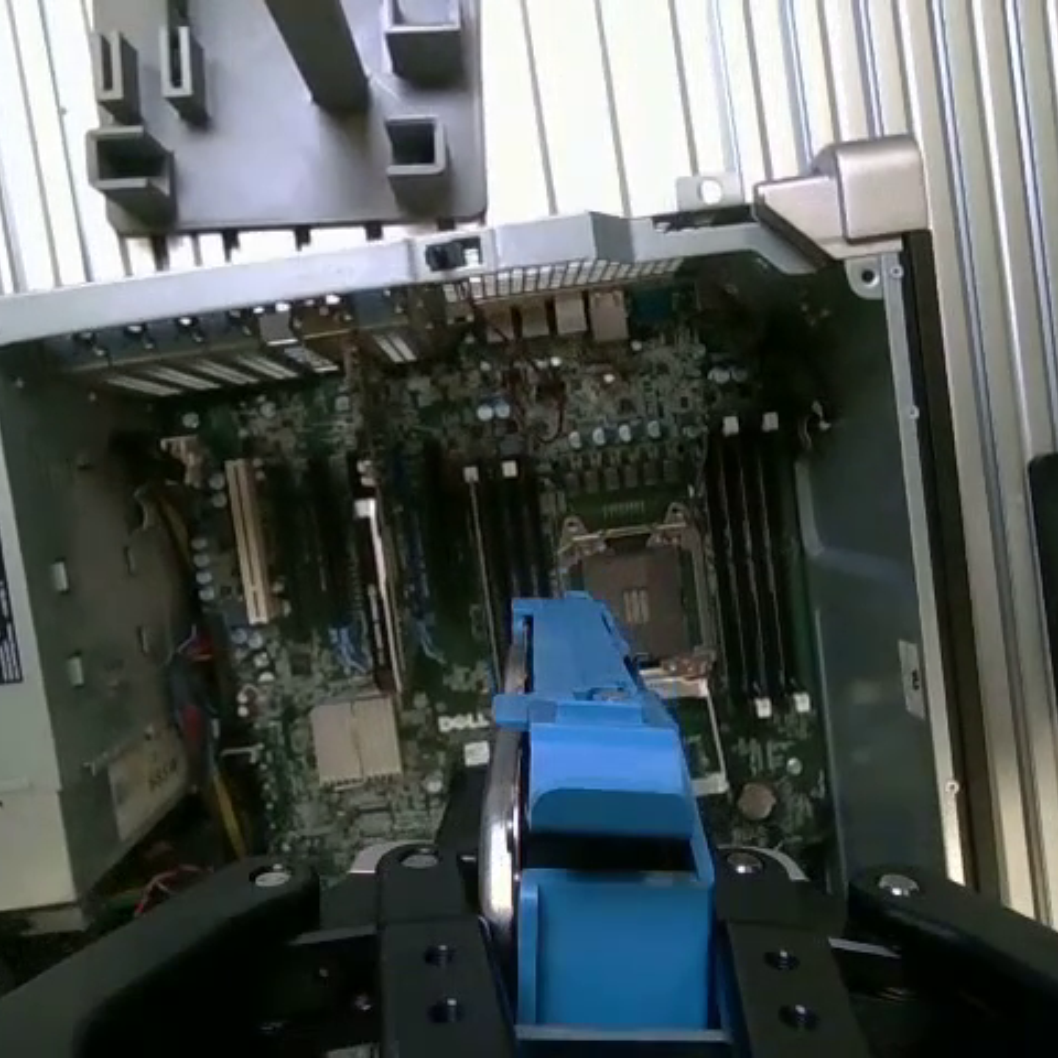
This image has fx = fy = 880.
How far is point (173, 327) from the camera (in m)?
0.34
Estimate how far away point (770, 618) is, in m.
0.47
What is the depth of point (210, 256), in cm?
47.1
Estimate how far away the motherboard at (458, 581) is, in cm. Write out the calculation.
Real span ≈ 32.4 cm
Edges: (194, 587), (800, 575)
Apparent span = √((800 - 194)² + (587 - 575)²) = 606 px
Depth = focal length · real span / apparent span = 880 · 32.4 / 606 = 47.0 cm
